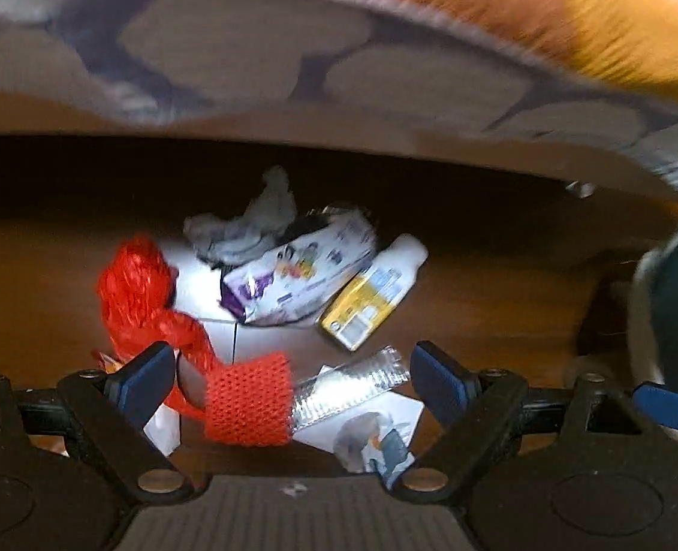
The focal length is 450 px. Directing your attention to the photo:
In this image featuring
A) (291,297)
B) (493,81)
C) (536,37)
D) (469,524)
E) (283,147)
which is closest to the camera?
(469,524)

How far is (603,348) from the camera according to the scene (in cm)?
54.3

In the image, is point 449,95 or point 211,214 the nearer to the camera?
point 449,95

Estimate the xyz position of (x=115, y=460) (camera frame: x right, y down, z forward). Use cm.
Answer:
(-3.5, 3.1, 6.2)

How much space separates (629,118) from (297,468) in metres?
0.45

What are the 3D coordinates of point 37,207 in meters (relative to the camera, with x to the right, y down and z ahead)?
(-0.347, -0.074, 0.430)

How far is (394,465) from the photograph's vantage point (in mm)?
447

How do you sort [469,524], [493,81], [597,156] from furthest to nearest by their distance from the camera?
[597,156], [493,81], [469,524]

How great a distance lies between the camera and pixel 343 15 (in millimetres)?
163

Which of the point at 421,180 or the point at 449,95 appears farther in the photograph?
the point at 421,180

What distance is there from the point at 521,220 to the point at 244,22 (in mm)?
470

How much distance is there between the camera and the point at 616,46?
17.0 cm

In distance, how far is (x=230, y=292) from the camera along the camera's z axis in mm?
438

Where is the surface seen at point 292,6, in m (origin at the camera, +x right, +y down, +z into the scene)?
(-0.017, -0.107, 0.156)

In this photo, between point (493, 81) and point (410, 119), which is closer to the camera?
point (493, 81)

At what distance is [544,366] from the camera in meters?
0.53

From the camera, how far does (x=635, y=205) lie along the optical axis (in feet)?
1.96

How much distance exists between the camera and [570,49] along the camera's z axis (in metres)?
0.17

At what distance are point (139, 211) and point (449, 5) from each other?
402 mm

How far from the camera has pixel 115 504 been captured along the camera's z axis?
0.05m

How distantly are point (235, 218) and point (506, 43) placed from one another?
1.159 feet

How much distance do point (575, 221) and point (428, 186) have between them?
23.2 centimetres

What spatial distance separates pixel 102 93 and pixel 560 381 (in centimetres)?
58.5
